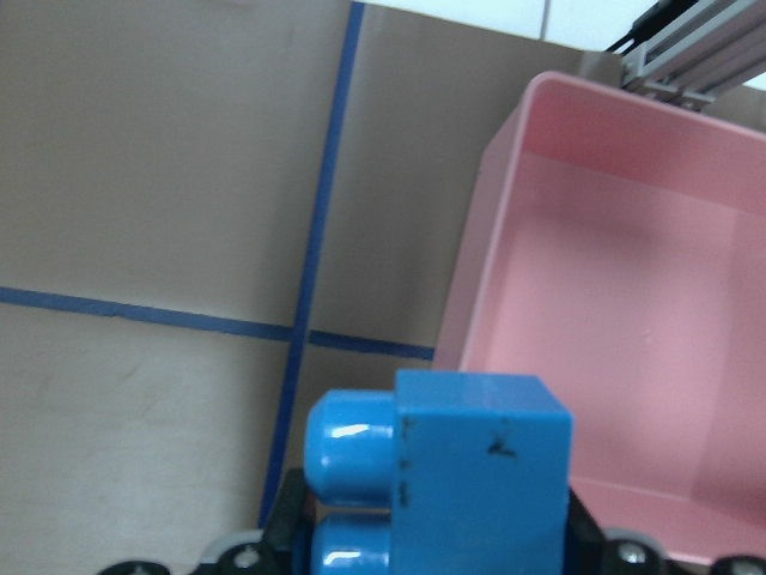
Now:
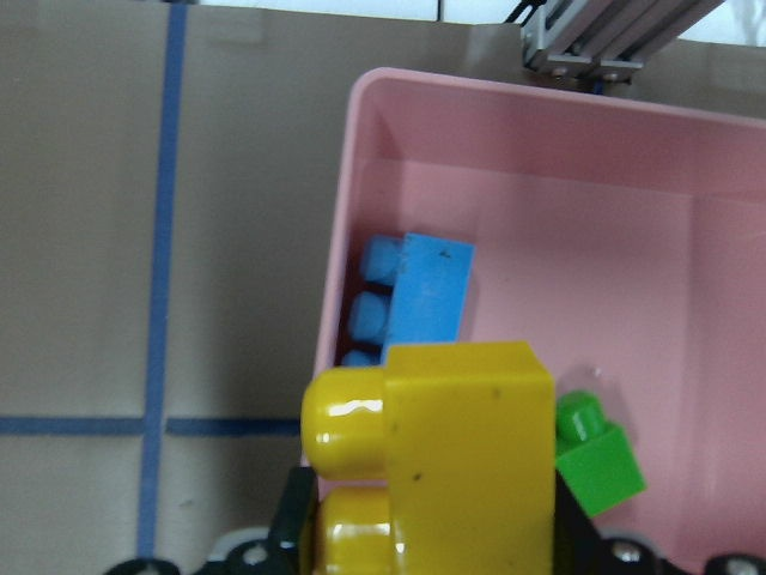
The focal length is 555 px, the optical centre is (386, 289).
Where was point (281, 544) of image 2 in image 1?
on the gripper
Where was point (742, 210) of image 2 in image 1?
out of view
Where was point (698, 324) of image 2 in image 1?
out of view
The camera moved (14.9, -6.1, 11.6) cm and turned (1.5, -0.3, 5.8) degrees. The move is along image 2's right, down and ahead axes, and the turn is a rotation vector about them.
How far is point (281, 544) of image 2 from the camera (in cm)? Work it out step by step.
Match in image 1: it moves with the camera, so can't triangulate
Depth by eye ≈ 11.3 cm
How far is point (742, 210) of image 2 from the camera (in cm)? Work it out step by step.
Match in image 1: out of view, so can't triangulate
Depth by eye ≈ 31.6 cm
